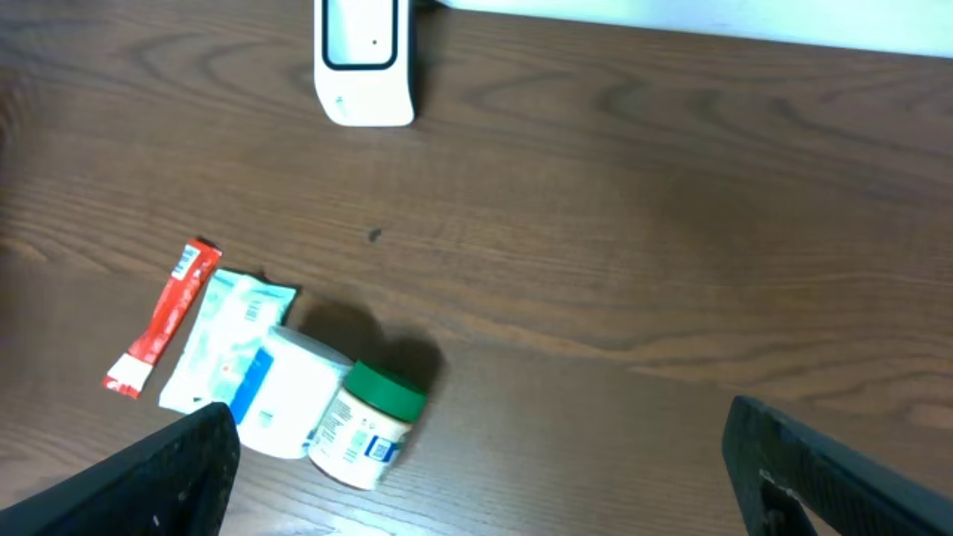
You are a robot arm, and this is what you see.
which way do i move the gripper sideways to get away from the packet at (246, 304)?
(A) left
(B) right
B
Assuming the fingertips can cover 0.2 m in a straight line, is the green lid too far for them to reach?
(A) Yes
(B) No
A
quick one: in the image, would the packet go down or up to get to the green lid?
(A) down
(B) up
A
